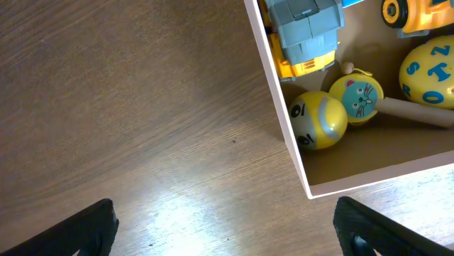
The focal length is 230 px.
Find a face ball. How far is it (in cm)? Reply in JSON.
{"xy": [319, 120], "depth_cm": 20.6}
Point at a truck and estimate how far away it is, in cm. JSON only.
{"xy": [305, 32], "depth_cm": 16.2}
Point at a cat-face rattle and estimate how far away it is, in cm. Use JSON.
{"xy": [356, 100], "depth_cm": 22.7}
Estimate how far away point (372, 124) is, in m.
0.25
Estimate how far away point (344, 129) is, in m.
0.21
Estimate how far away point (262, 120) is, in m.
0.27
